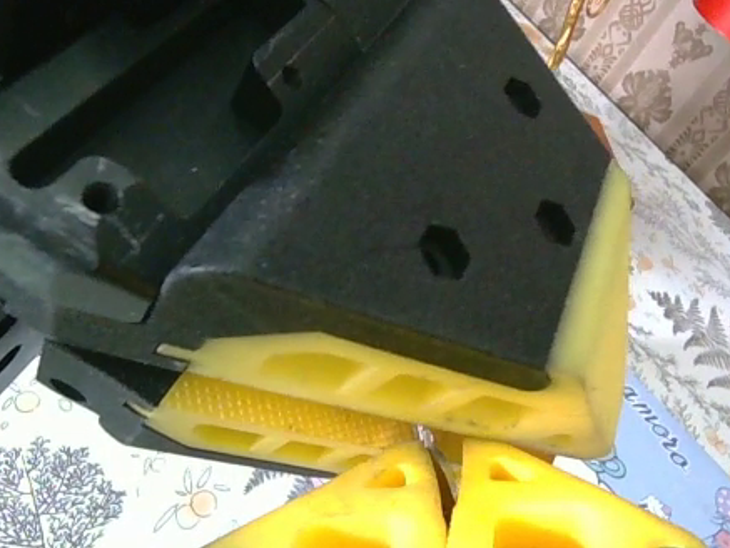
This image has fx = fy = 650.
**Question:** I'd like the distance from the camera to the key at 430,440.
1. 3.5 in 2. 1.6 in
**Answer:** 1. 3.5 in

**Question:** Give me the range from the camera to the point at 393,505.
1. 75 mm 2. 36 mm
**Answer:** 1. 75 mm

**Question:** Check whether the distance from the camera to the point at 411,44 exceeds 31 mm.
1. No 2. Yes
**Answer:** 2. Yes

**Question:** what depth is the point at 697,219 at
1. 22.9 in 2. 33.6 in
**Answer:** 1. 22.9 in

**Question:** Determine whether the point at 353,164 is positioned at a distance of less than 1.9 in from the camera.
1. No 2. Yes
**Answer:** 1. No

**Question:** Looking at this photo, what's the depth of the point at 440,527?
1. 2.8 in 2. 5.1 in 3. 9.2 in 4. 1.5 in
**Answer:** 1. 2.8 in

